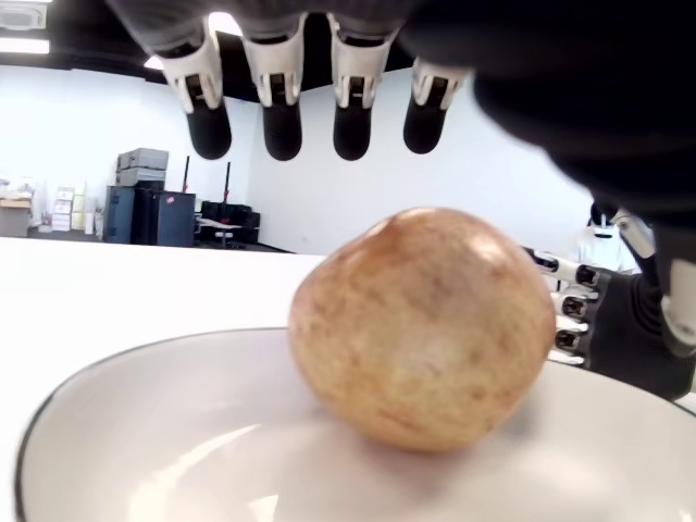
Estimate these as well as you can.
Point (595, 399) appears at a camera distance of 14 centimeters.
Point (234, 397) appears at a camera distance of 13 centimeters.
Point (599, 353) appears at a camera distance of 21 centimeters.
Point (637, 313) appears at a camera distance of 19 centimeters.
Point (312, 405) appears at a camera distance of 14 centimeters.
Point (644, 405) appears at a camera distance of 12 centimeters.
